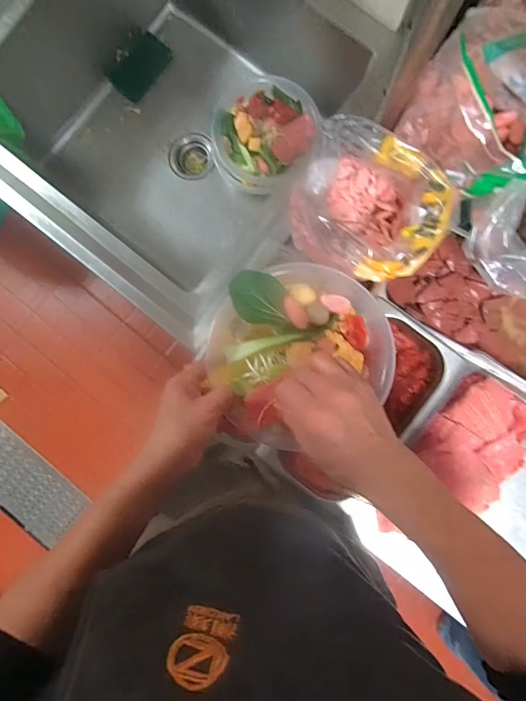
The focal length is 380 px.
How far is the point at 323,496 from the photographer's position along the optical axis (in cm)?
59.2

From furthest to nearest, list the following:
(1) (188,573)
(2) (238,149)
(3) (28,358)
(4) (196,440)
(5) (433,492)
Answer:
(3) (28,358) > (2) (238,149) > (4) (196,440) > (5) (433,492) > (1) (188,573)

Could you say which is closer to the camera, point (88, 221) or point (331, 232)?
point (331, 232)

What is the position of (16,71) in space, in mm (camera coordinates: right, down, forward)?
(-503, -569, 780)

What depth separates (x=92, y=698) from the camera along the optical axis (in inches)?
8.01

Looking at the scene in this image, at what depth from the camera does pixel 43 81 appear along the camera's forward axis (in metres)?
0.839

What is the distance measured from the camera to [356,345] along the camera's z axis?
49.1 cm

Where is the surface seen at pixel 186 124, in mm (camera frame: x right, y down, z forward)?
(-185, -547, 924)

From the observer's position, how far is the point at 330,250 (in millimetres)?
500

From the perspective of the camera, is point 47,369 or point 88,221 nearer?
point 88,221

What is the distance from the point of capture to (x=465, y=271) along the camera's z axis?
0.605 m

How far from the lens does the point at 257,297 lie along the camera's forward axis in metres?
0.474

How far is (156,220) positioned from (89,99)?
1.093 ft

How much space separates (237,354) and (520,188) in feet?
1.341

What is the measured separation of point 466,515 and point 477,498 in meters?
0.257

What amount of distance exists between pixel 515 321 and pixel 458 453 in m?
0.254

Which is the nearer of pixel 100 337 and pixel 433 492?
pixel 433 492

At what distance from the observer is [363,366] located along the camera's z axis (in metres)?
0.491

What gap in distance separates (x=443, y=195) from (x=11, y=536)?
1741 millimetres

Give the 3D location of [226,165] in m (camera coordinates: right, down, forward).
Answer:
(-0.080, -0.403, 0.836)

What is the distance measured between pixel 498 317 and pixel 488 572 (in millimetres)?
435

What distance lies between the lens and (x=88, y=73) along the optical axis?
0.905 metres

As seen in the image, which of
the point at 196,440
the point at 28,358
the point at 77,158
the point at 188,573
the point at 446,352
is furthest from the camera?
the point at 28,358
